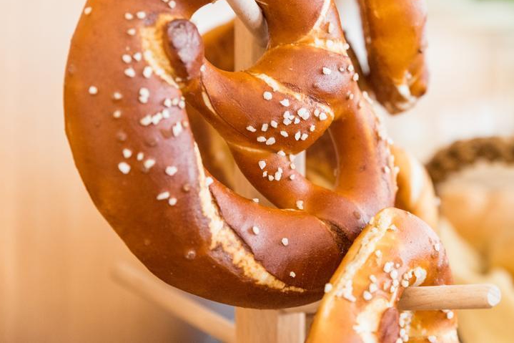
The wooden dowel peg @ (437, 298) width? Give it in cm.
Approximately 1 centimetre.
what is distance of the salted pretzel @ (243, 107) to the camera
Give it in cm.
Approximately 37 centimetres.
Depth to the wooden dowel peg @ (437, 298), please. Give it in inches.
Approximately 15 inches.
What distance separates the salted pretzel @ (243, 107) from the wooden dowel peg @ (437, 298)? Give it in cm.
Approximately 10 centimetres.
